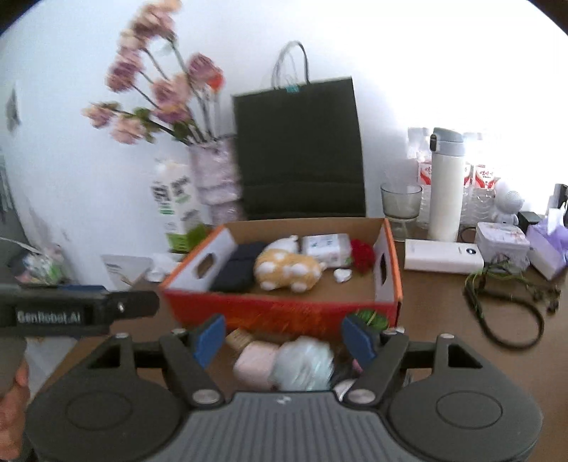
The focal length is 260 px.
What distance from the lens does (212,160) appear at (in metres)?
0.530

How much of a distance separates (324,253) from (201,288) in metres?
0.218

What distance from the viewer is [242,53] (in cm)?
47.5

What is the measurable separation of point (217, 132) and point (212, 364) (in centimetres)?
45.3

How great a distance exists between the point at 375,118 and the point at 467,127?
21.2 cm

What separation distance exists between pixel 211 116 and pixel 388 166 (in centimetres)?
39.8

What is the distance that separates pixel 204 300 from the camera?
337 millimetres

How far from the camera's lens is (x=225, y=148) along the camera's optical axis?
20.60 inches

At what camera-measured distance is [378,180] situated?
55.8 centimetres

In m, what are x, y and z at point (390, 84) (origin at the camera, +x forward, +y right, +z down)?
(0.434, 0.219, -0.358)

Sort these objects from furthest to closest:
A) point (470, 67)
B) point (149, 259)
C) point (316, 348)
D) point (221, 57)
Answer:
point (149, 259) > point (221, 57) > point (470, 67) > point (316, 348)

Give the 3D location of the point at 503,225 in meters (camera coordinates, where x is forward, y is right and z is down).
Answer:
(0.376, 0.417, -0.059)

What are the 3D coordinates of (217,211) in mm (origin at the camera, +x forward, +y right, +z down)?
(608, -162, -107)

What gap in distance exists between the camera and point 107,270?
1162 mm

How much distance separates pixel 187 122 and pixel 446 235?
1.826 ft

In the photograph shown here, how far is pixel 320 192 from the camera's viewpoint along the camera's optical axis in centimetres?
50.1

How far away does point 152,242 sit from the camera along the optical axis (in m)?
0.923

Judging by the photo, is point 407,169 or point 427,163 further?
point 407,169

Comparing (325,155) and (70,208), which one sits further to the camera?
(70,208)

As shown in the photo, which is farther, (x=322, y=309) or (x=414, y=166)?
(x=414, y=166)

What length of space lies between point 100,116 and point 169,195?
28.9 cm

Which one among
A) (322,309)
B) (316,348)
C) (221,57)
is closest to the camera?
(316,348)

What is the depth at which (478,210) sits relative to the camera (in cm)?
45.9
